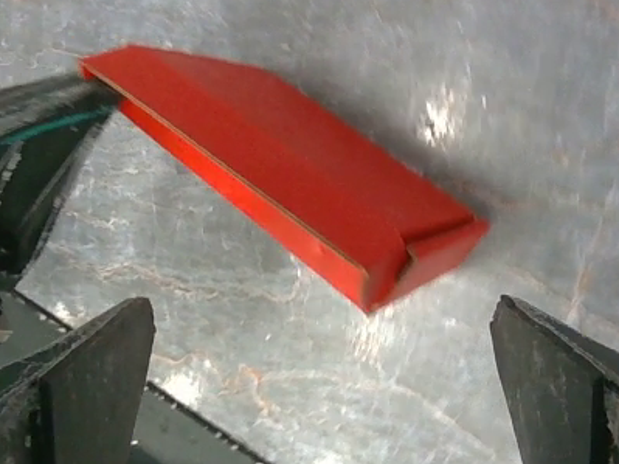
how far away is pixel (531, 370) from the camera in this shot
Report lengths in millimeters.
That's 120 millimeters.
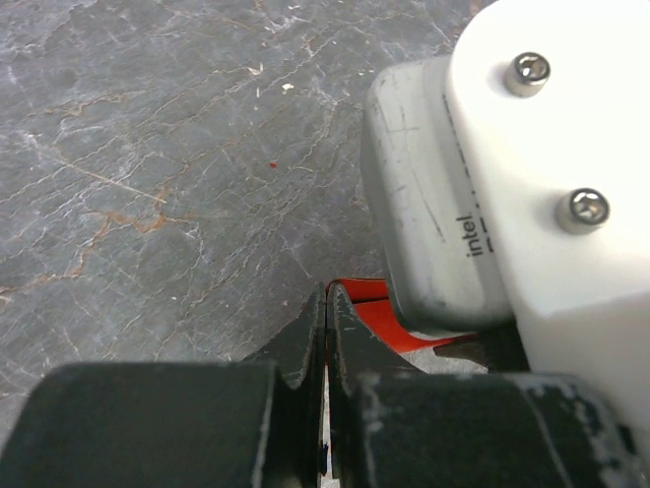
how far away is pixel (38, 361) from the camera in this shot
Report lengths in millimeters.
That's 192 millimeters.
